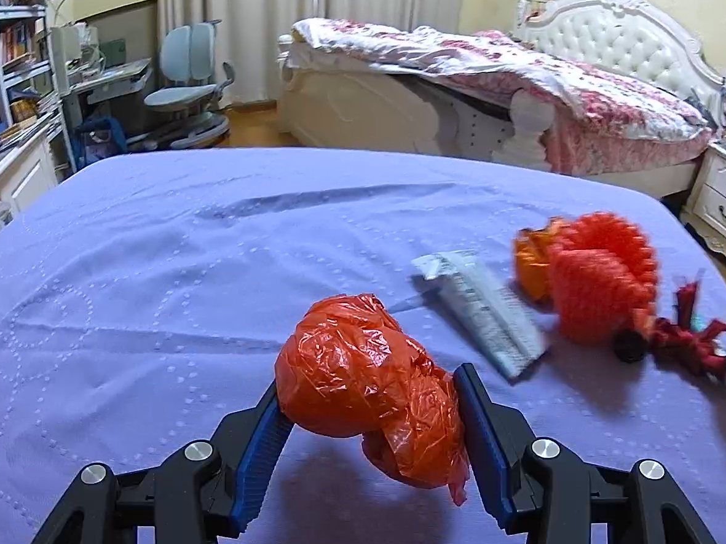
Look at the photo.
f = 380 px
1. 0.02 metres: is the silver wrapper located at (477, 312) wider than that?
yes
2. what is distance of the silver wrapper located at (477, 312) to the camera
From the lens, the silver wrapper located at (477, 312) is about 0.192 metres away.
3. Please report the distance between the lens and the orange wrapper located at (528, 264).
From the lens, the orange wrapper located at (528, 264) is about 0.215 metres away.
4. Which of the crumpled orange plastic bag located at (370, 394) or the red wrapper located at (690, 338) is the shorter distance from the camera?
Between the crumpled orange plastic bag located at (370, 394) and the red wrapper located at (690, 338), the one more in the foreground is the crumpled orange plastic bag.
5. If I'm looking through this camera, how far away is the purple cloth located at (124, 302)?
The estimated depth of the purple cloth located at (124, 302) from the camera is 0.200 metres.
